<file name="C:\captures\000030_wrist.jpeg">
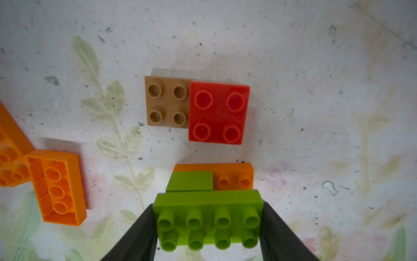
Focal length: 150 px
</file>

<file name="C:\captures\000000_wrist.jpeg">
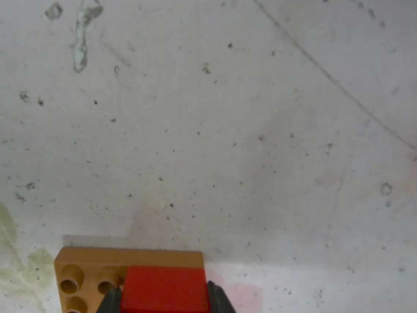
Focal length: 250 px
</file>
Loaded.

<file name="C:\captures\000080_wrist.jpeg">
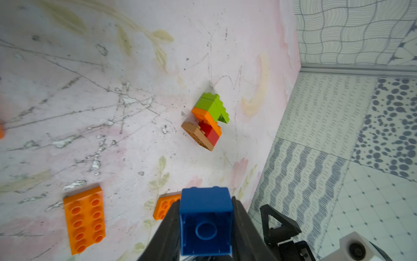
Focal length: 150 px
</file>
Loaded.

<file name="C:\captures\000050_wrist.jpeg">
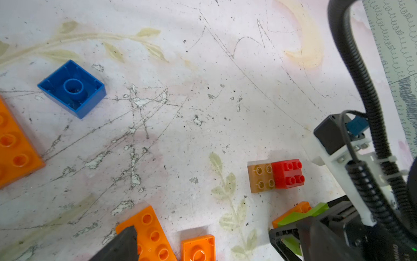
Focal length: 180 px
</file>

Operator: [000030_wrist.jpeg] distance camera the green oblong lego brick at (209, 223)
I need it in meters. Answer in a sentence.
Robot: The estimated depth of the green oblong lego brick at (209, 223) from the camera is 0.085 meters.
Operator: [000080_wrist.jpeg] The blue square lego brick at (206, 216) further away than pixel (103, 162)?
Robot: No.
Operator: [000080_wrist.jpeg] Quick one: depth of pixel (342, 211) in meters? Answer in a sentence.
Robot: The distance between the lens and pixel (342, 211) is 0.532 meters.
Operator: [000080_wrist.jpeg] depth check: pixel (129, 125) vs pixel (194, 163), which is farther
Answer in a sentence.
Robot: Of pixel (129, 125) and pixel (194, 163), the one with the larger depth is pixel (194, 163).
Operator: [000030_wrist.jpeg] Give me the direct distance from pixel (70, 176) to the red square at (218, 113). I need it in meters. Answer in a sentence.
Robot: The red square at (218, 113) lies at a distance from pixel (70, 176) of about 0.126 meters.
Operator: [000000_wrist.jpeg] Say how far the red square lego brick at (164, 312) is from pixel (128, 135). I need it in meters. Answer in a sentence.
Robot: The distance from the red square lego brick at (164, 312) to pixel (128, 135) is 0.060 meters.
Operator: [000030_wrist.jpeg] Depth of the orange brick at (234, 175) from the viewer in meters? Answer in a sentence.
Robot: From the lens, the orange brick at (234, 175) is about 0.113 meters away.
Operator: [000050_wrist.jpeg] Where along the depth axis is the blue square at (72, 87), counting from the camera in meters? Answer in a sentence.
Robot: From the lens, the blue square at (72, 87) is about 0.168 meters away.
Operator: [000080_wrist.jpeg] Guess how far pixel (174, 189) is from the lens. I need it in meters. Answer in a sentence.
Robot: Relative to the camera, pixel (174, 189) sits at a depth of 0.263 meters.
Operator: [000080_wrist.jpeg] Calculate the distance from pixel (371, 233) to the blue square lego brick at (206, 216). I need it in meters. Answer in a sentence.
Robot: The direct distance between pixel (371, 233) and the blue square lego brick at (206, 216) works out to 0.727 meters.
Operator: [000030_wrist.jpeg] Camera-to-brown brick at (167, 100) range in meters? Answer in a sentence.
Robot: The brown brick at (167, 100) has a depth from the camera of 0.097 meters.
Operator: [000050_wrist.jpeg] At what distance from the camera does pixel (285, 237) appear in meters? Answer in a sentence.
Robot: The z-distance from the camera to pixel (285, 237) is 0.182 meters.
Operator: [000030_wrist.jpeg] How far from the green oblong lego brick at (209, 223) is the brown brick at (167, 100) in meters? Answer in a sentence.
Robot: A straight line from the brown brick at (167, 100) to the green oblong lego brick at (209, 223) would be 0.075 meters long.
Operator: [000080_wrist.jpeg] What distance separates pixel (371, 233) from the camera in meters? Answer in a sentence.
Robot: The estimated depth of pixel (371, 233) from the camera is 0.477 meters.
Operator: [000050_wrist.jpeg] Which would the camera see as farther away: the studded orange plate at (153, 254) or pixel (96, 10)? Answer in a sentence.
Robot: Out of the studded orange plate at (153, 254) and pixel (96, 10), the one further from the camera is pixel (96, 10).
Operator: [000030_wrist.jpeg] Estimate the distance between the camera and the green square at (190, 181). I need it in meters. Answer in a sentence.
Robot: Looking through the camera, the green square at (190, 181) is about 0.102 meters away.
